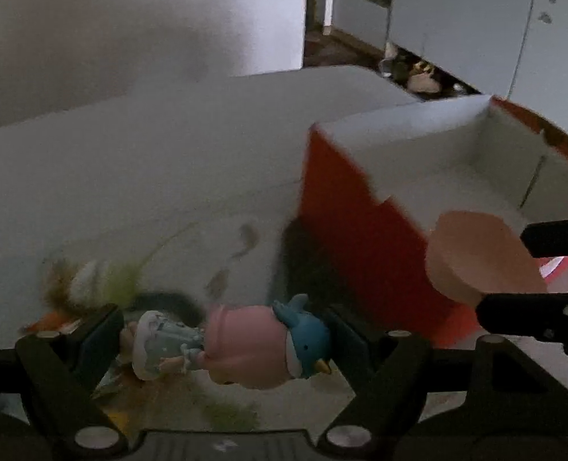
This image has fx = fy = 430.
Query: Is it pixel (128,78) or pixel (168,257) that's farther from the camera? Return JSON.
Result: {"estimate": "pixel (128,78)"}
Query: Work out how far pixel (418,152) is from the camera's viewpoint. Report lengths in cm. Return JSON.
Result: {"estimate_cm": 47.8}
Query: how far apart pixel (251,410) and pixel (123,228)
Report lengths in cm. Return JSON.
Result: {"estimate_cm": 22.9}
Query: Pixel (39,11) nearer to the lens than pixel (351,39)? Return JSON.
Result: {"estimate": true}
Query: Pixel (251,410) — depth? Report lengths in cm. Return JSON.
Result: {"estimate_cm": 29.0}
